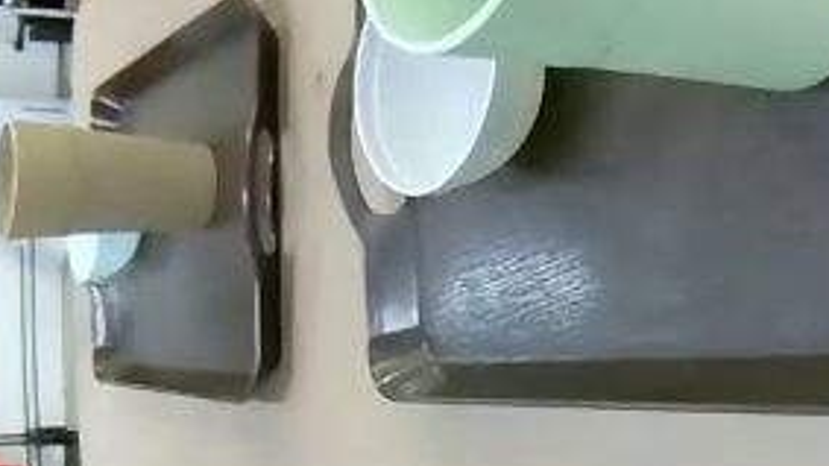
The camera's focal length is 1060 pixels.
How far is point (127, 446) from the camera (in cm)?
99.4
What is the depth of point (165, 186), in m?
0.74
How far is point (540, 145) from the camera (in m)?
0.49
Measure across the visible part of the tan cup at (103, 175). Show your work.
Real size ~ 7.0 cm
Edges: (103, 133), (103, 230)
Apparent size = 230 - 133 = 97 px
